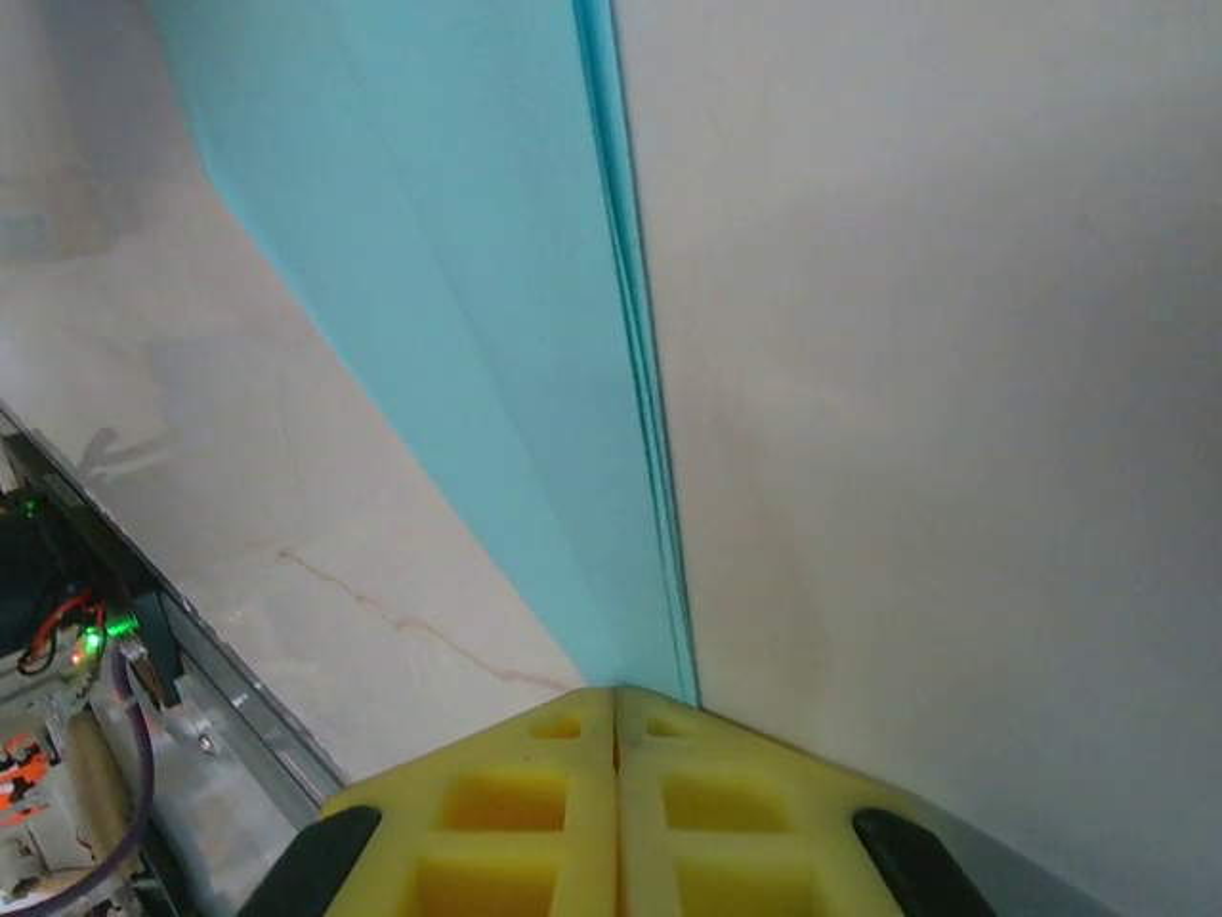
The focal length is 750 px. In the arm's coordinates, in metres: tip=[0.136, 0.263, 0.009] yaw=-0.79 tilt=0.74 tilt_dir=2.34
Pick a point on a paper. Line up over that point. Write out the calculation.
Paper: at (459, 285)
Going straight down, the gripper lands at: (627, 719)
Gap right in the picture ≈ -0.026 m
Gap up in the picture ≈ 0.051 m
Picture right, in the arm's axes = (cos(yaw), sin(yaw)) = (cos(-0.79), sin(-0.79)) = (0.704, -0.710)
Picture up, in the arm's axes = (-sin(yaw), cos(yaw)) = (0.710, 0.704)
Move = gap right · picture right + gap up · picture up = -0.026 · (0.704, -0.710) + 0.051 · (0.710, 0.704) = (0.018, 0.054) m
New position = tip + move = (0.136, 0.263) + (0.018, 0.054) = (0.154, 0.317) m
Distance to move = √(0.018² + 0.054²) = 0.057 m
Lined up to begin with (within 0.02 m)? 0.057 ≥ 0.02, so no
